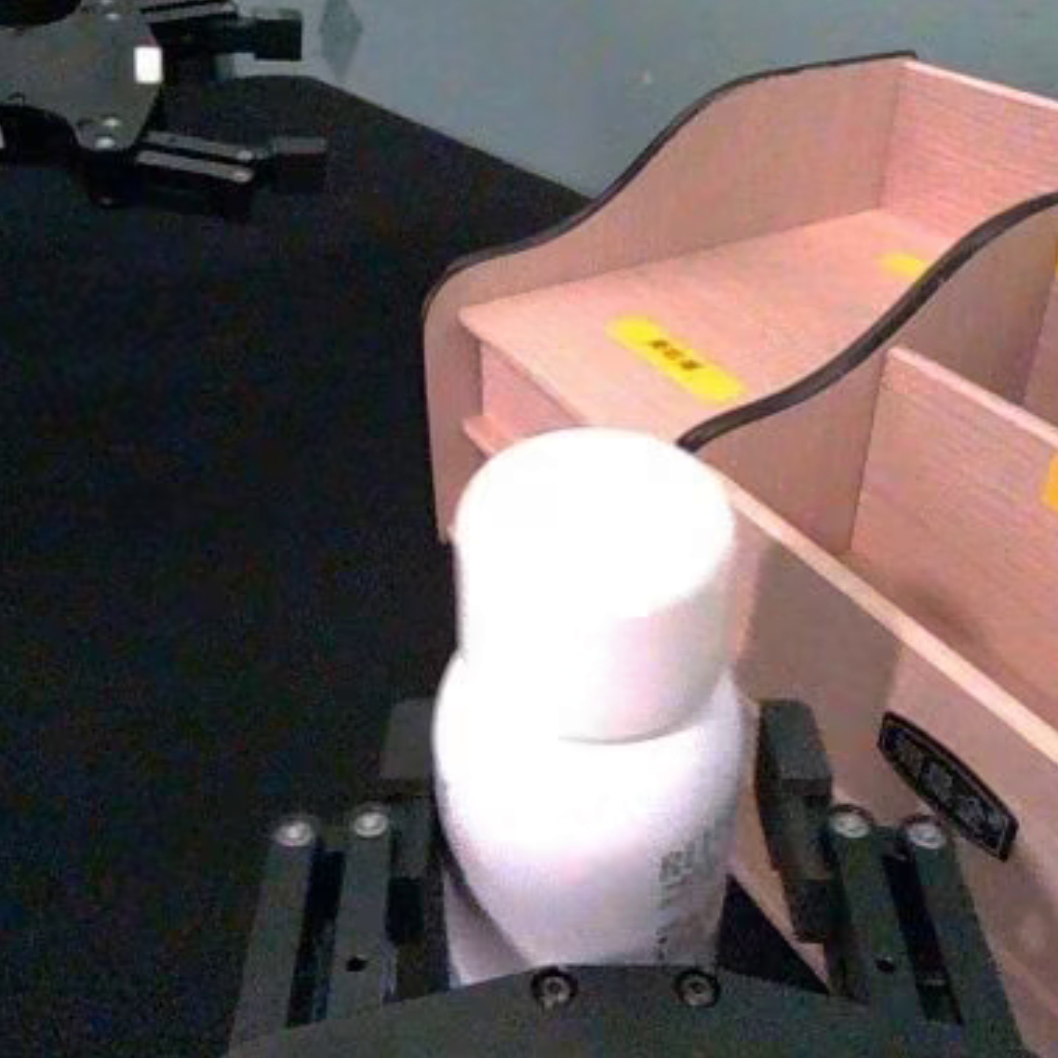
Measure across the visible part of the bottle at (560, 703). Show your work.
True size: about 3.8 cm
Edge pixels: (437, 711), (735, 693)
Size in pixels = sqrt((735 - 437)^2 + (711 - 693)^2) = 299 px
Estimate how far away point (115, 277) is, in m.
0.545
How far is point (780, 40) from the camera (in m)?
0.507
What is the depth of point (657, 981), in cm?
10.2
